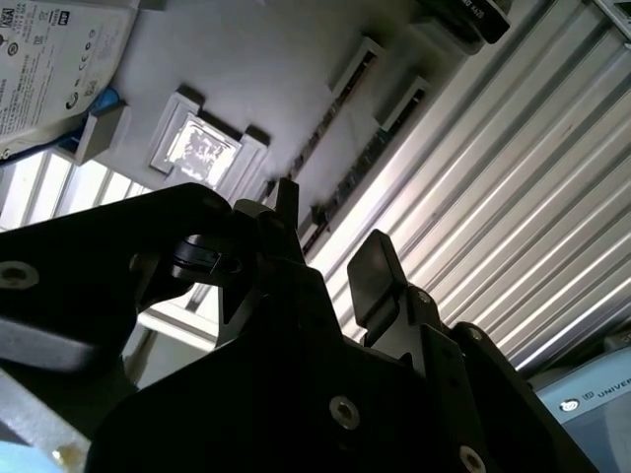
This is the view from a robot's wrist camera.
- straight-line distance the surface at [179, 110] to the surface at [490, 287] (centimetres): 27.5
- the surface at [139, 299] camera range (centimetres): 8.3
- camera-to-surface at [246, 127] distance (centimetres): 24.9
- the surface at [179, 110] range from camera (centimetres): 23.4
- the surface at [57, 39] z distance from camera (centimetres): 16.0
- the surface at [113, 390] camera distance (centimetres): 6.6
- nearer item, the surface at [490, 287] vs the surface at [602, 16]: surface at [602, 16]
